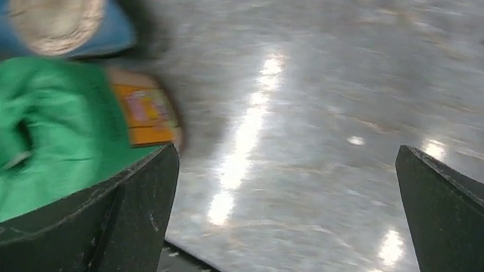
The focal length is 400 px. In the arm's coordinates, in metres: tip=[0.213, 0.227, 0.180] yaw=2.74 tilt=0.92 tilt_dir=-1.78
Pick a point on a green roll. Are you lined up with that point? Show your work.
Green roll: at (49, 137)
Where the gripper would land if lowered vertically: (340, 132)
Offset right in the image: about -0.160 m
Offset up in the image: about 0.001 m
Image right, in the arm's axes = (cos(yaw), sin(yaw)) = (cos(2.74), sin(2.74)) = (-0.920, 0.391)
Image up, in the arm's axes = (-sin(yaw), cos(yaw)) = (-0.391, -0.920)
Move = offset right * image right + offset up * image up = -0.160 * (-0.920, 0.391) + 0.001 * (-0.391, -0.920) = (0.147, -0.063) m
Target = tip + move = (0.213, 0.227) + (0.147, -0.063) = (0.360, 0.164) m
Distance to move = sqrt(0.147^2 + (-0.063)^2) = 0.160 m
Lined up (within 0.02 m)? 0.160 >= 0.02, so no
